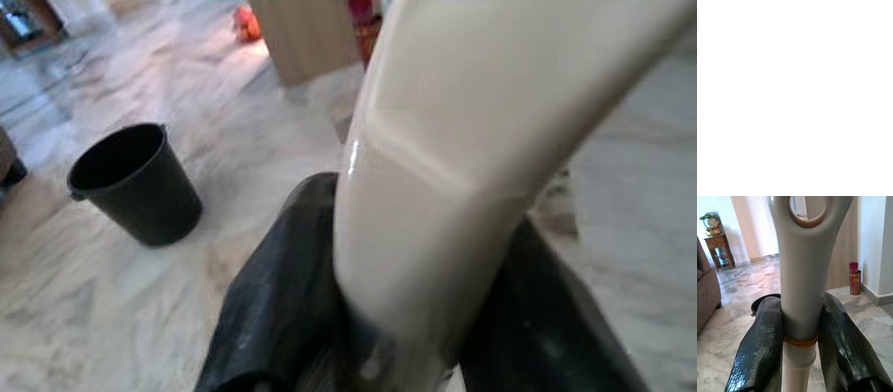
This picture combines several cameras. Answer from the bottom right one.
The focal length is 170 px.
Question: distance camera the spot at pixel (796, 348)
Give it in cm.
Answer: around 8.8 cm

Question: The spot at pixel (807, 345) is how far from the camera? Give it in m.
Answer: around 0.086 m

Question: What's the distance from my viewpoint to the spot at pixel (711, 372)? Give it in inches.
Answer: around 42.8 in

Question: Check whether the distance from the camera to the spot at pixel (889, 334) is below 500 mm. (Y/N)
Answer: N

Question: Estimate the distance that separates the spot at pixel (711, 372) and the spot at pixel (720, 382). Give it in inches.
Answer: around 5.2 in

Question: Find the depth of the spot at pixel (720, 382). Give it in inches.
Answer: around 39.7 in

